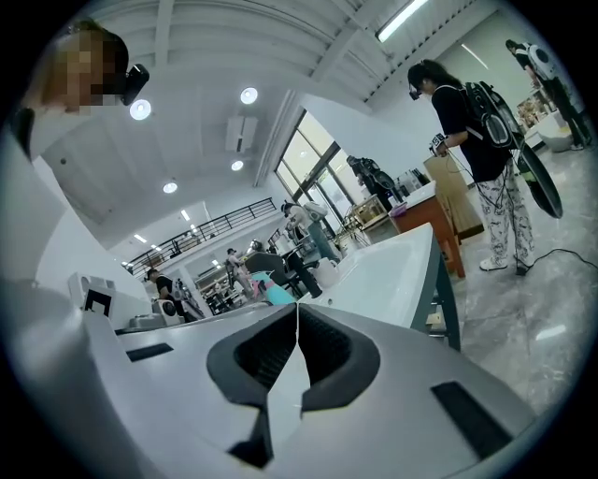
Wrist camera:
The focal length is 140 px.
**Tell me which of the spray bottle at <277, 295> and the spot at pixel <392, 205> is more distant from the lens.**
The spot at pixel <392, 205> is further.

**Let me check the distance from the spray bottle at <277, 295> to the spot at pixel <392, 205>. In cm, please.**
My estimate is 121.4 cm.

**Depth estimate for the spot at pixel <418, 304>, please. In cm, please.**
Depth: 20.6 cm.

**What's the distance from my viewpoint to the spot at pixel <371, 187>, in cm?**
Around 254.4 cm.

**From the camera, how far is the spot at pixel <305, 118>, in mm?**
4235 mm.

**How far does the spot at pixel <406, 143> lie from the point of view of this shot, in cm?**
The camera is 235.1 cm from the spot at pixel <406, 143>.

